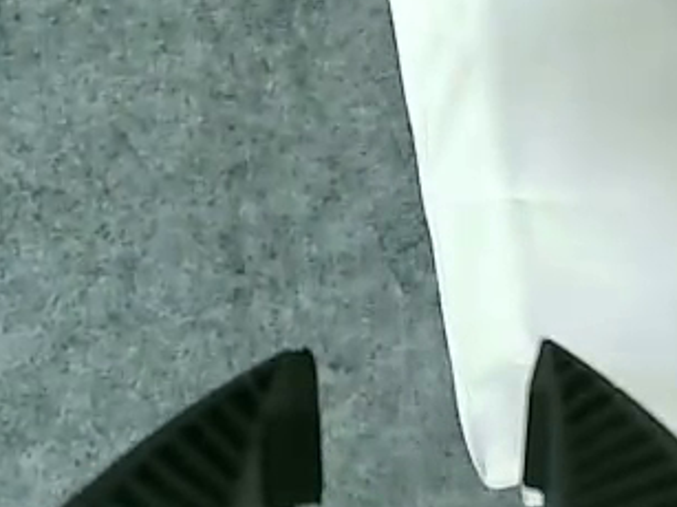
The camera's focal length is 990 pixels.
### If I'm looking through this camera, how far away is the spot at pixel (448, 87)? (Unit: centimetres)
The spot at pixel (448, 87) has a depth from the camera of 23.4 cm.

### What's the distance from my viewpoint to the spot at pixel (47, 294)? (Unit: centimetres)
The z-distance from the camera to the spot at pixel (47, 294) is 25.5 cm.

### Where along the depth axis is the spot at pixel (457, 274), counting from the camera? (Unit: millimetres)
From the viewpoint of this photo, the spot at pixel (457, 274) is 236 mm away.

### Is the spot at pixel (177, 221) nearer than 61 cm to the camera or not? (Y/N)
Y

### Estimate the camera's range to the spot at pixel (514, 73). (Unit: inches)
From the viewpoint of this photo, the spot at pixel (514, 73) is 9.1 in away.

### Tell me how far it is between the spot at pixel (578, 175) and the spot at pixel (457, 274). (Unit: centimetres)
Going straight from the spot at pixel (578, 175) to the spot at pixel (457, 274) covers 3.7 cm.

